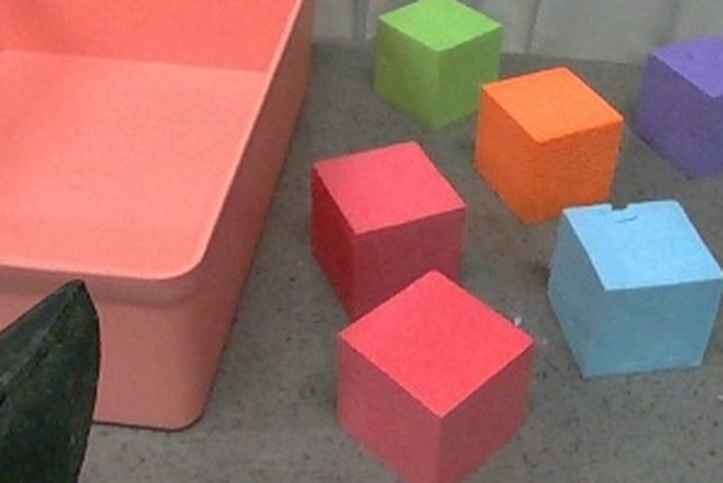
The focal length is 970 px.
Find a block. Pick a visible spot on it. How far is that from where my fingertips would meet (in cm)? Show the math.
Where the fingertips would meet: pixel (504, 318), depth ≈ 10.2 cm
Block: pixel (433, 365), depth ≈ 39.1 cm
Ahead = object depth − fingertip depth = 39.1 − 10.2 = 28.9 cm
Right of the fingertips ≈ 0.1 cm
Down from the fingertips ≈ 7.1 cm
Straight-line distance = √(ahead² + right² + down²) = √(28.9² + 0.1² + 7.1²) = 29.8 cm
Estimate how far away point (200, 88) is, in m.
0.666
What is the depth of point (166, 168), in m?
0.587
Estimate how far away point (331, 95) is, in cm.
67.4
